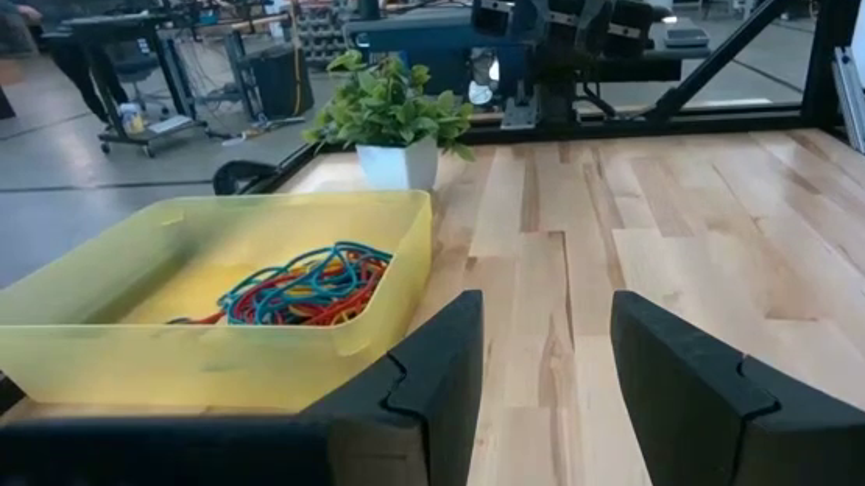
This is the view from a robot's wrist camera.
From the wrist camera, does the translucent yellow bin located at (91, 351) show up left or right of the gripper?
I'm going with left.
Looking down the gripper's axis, how far ahead of the tips is the translucent yellow bin located at (91, 351)?
I'd say 0.125 m.
